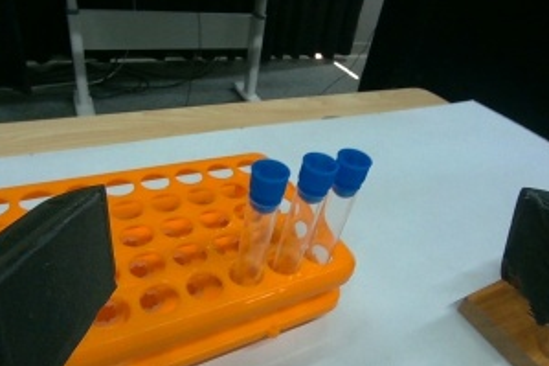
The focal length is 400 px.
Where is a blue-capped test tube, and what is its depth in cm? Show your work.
Location: (268, 170)
Edge pixels: (245, 220), (274, 225)
Size in pixels = √((274 - 245)² + (225 - 220)²) = 29 px
Actual size ≈ 1.3 cm
Distance from the camera = focal length · actual size / size in pixels = 400 · 1.3 / 29 = 17.9 cm
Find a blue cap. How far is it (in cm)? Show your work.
Location: (355, 162)
Edge pixels: (350, 195), (356, 149)
Size in pixels = √((356 - 350)² + (195 - 149)²) = 46 px
Actual size ≈ 2.1 cm
Distance from the camera = focal length · actual size / size in pixels = 400 · 2.1 / 46 = 18.3 cm
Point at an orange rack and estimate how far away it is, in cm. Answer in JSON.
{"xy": [179, 315], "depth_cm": 18.1}
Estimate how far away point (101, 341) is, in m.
0.167
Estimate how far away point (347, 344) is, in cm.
23.7
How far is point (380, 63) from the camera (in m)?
1.547
